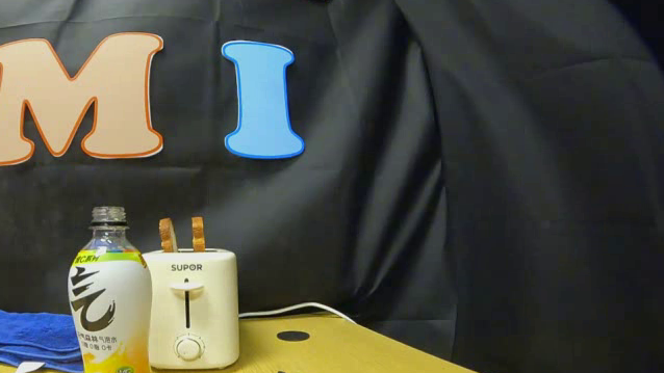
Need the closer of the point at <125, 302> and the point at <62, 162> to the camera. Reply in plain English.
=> The point at <125, 302>, I think.
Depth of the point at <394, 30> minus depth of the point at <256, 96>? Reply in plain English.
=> It's 0.18 m deeper.
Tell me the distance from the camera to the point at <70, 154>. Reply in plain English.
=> The depth is 0.48 m.
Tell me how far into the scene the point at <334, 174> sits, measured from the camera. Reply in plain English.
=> I'd estimate 0.70 m.
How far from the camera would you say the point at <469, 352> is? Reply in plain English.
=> Its depth is about 0.63 m.
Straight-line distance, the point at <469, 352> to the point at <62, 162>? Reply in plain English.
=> My estimate is 0.96 m.
